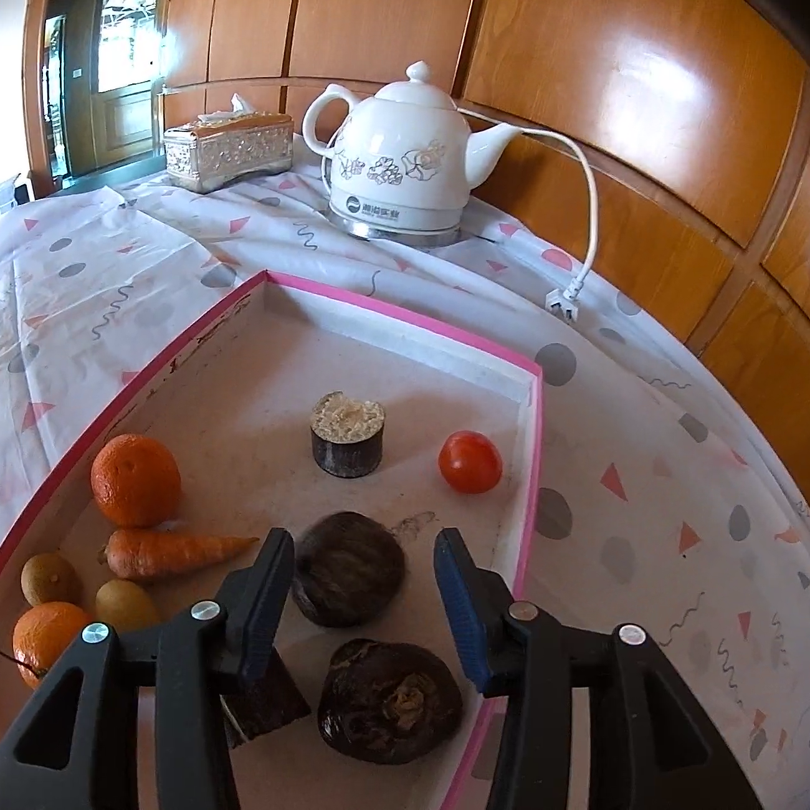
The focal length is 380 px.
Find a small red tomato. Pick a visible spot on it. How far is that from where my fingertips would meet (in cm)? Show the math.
Where the fingertips would meet: pixel (365, 540), depth ≈ 12.9 cm
Small red tomato: pixel (470, 462), depth ≈ 16.8 cm
Ahead = object depth - fingertip depth = 16.8 - 12.9 = 3.9 cm
Right of the fingertips ≈ 4.7 cm
Down from the fingertips ≈ -2.4 cm
Total distance = sqrt(ahead^2 + right^2 + down^2) = sqrt(3.9^2 + 4.7^2 + (-2.4)^2) = 6.6 cm
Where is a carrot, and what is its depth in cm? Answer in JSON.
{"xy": [141, 555], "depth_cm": 12.1}
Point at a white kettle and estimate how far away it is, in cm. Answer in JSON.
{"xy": [407, 159], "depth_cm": 27.8}
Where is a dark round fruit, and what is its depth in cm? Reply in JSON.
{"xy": [348, 561], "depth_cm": 12.9}
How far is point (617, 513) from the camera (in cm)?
19.1
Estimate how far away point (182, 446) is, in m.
0.174
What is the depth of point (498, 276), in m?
0.332
